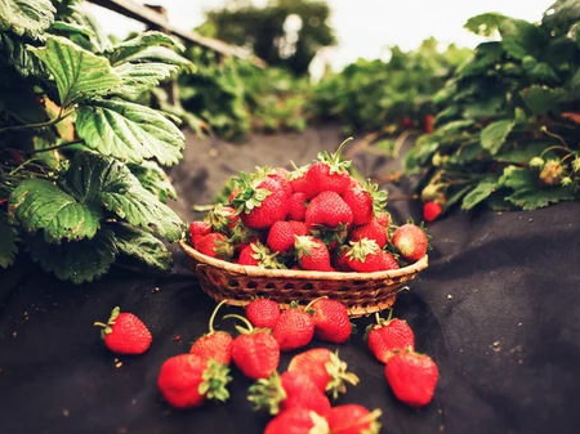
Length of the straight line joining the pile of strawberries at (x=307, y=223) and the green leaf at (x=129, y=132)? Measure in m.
Approx. 0.179 m.
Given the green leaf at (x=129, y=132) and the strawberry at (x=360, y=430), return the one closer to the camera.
The strawberry.
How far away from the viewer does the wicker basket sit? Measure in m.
Approx. 0.578 m.
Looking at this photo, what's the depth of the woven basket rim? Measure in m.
Approx. 0.567 m.
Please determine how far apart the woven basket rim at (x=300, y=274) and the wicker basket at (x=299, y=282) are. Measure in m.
Approx. 0.013 m.
